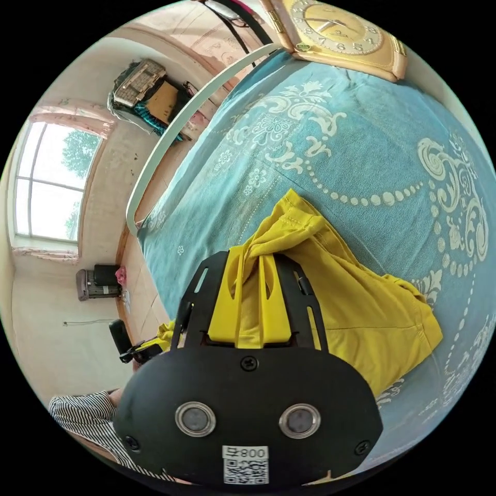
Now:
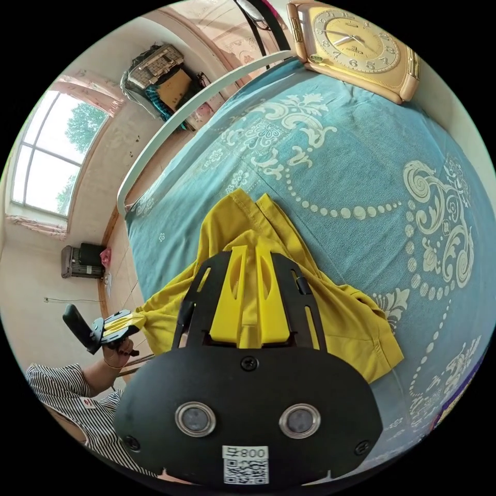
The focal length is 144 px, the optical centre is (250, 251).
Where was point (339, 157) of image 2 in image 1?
[356, 143]
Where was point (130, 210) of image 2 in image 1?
[142, 226]
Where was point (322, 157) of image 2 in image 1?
[339, 145]
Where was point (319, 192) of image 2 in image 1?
[345, 181]
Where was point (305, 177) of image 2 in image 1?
[327, 167]
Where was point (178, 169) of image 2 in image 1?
[186, 178]
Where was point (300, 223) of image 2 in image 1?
[333, 216]
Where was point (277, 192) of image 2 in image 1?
[301, 187]
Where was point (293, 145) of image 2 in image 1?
[306, 136]
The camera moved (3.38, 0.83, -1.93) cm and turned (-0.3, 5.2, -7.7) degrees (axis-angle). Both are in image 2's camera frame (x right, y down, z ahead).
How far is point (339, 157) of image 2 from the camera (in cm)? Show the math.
Match in image 1: (356, 143)
Lens distortion: too large to triangulate
Depth: about 21.5 cm
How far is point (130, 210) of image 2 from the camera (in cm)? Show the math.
Match in image 1: (142, 226)
Lens distortion: too large to triangulate
Depth: about 47.8 cm
